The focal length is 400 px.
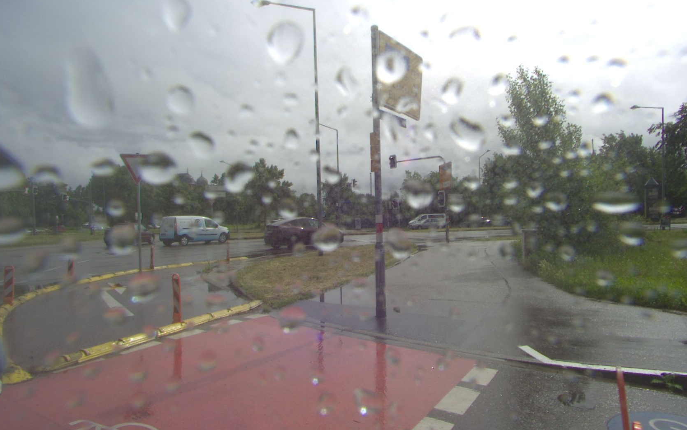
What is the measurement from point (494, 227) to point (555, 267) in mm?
37486

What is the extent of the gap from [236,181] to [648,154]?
6424 cm

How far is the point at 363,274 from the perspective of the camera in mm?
11175

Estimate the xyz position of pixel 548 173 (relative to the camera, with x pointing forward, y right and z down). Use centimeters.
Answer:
(1131, 585, -114)

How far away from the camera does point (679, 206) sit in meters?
73.9

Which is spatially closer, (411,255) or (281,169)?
(411,255)

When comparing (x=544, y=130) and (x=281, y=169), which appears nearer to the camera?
(x=544, y=130)

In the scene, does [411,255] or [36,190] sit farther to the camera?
[36,190]

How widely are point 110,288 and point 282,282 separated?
4.11 metres

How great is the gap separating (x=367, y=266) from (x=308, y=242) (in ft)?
30.0

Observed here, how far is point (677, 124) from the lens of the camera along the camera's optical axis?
33.0 m

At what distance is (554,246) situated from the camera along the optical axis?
10.7 metres

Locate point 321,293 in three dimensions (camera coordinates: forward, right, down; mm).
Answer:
(8725, -481, 1629)

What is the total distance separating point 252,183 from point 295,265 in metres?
46.6

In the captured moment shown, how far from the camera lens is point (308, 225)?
21.9m

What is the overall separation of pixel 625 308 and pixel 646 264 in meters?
4.25

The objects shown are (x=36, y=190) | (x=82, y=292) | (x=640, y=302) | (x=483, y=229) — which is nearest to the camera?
(x=640, y=302)

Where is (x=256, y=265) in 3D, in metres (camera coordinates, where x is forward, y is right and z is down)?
(13.11, -2.79, 1.55)

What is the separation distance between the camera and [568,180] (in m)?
12.2

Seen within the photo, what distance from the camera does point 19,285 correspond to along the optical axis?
797cm

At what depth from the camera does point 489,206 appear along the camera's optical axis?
58.6 meters

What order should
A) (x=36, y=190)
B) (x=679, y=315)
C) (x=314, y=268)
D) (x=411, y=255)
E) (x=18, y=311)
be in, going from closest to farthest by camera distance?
(x=679, y=315)
(x=18, y=311)
(x=314, y=268)
(x=411, y=255)
(x=36, y=190)

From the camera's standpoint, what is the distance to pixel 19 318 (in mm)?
7848
